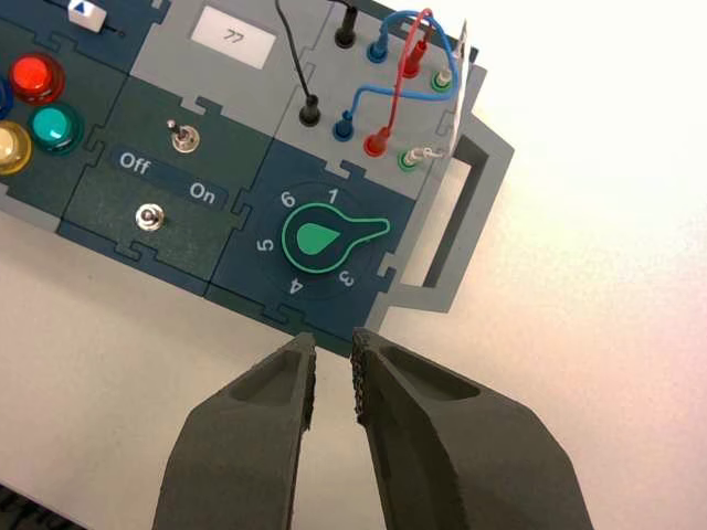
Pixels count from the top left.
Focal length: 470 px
Q: Depth ordering question: the spot at pixel (x=169, y=232) in front of the spot at pixel (x=548, y=86) relative to the camera? (yes/no)
A: yes
Q: Depth ordering question: the spot at pixel (x=562, y=241) in front of the knob at pixel (x=318, y=237) relative to the camera? (yes/no)
A: no
Q: Depth ordering question: the spot at pixel (x=166, y=269) in front of the spot at pixel (x=107, y=357) relative to the camera? (yes/no)
A: yes
